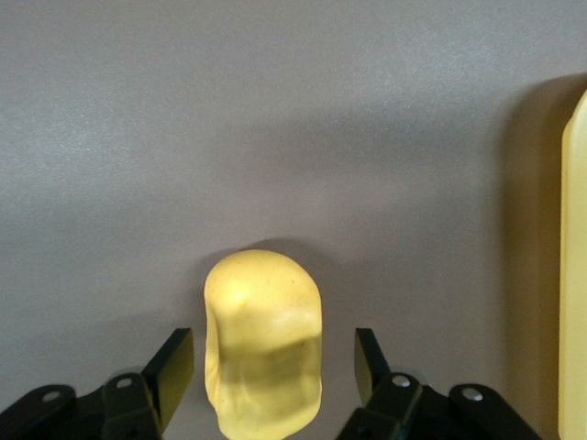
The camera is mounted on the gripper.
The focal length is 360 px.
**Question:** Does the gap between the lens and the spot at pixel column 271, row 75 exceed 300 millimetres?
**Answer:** No

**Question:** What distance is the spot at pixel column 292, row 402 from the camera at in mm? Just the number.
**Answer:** 159

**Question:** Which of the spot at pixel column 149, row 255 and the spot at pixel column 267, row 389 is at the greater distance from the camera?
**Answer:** spot at pixel column 149, row 255

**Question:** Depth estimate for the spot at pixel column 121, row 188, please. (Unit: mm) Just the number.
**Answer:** 174

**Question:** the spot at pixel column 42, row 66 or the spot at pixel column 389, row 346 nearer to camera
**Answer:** spot at pixel column 42, row 66

